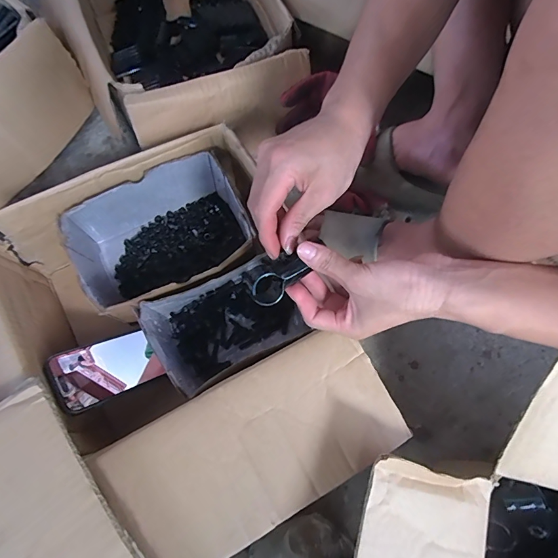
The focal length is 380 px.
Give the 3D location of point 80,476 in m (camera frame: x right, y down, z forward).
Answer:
(-0.169, 0.169, 0.321)

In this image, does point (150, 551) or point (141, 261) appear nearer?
point (150, 551)

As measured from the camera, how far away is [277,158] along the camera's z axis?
0.997 feet

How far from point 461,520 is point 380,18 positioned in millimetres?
441

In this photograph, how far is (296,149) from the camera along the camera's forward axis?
0.992 feet

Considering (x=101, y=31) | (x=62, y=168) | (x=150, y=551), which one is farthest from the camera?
(x=101, y=31)

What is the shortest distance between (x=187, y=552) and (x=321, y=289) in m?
0.267

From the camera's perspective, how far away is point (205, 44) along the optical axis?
26.41 inches

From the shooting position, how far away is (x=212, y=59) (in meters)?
0.670

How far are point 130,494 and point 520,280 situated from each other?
38.1 cm

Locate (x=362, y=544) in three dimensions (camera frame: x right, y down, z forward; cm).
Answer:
(6.5, 20.6, 29.0)

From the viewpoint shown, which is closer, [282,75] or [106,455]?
[106,455]

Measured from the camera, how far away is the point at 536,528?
0.359m

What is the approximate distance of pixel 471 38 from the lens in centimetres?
46.4

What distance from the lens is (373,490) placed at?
302 millimetres

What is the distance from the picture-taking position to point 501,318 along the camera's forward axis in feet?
0.938

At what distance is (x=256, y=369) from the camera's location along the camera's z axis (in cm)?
37.8

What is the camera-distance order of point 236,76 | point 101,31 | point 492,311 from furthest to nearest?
point 101,31 → point 236,76 → point 492,311

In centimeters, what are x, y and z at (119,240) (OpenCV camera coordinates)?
(-23.3, -5.6, 55.5)

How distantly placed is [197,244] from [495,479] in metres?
0.446

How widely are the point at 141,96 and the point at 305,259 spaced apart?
341 millimetres

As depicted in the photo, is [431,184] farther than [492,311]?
Yes

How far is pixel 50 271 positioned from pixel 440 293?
0.516 metres
